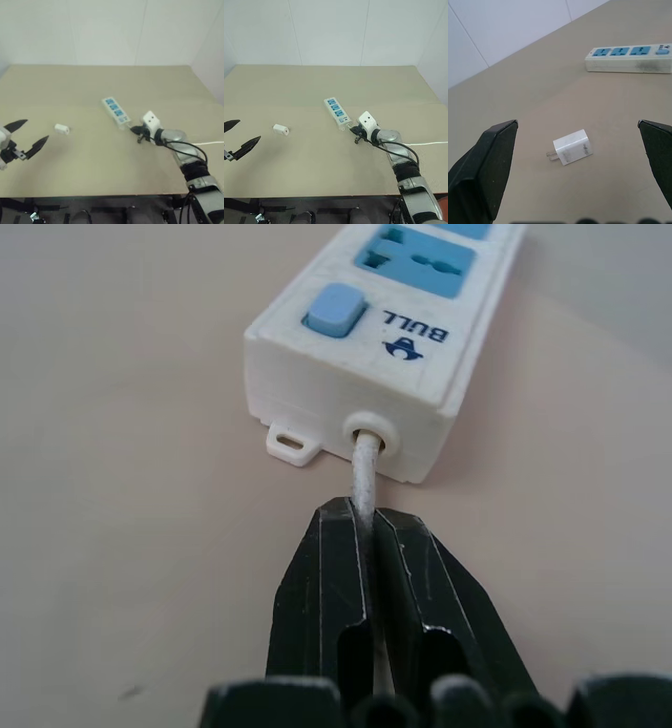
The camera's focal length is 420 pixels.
Which would the camera see as farther away: the surface at 400,566 or the surface at 390,424? Tell me briefly.
Farther: the surface at 390,424
Which would the camera see as farther away: the surface at 339,381 or the surface at 409,592? Tell me briefly.
Farther: the surface at 339,381
Which would the camera see as farther away: the surface at 430,355 or the surface at 291,438? Tell me briefly.
Farther: the surface at 291,438
How far from the camera would you say the surface at 309,455 is in cm? Tell me briefly.
Around 13.7 cm.
How far is the surface at 400,566 to the surface at 390,424 in cm? Answer in a sentence.
I'd say 5.0 cm.
Let me check the distance from the surface at 291,438 to the surface at 309,455. Measure in cm. Answer in a sentence.
I get 0.8 cm.
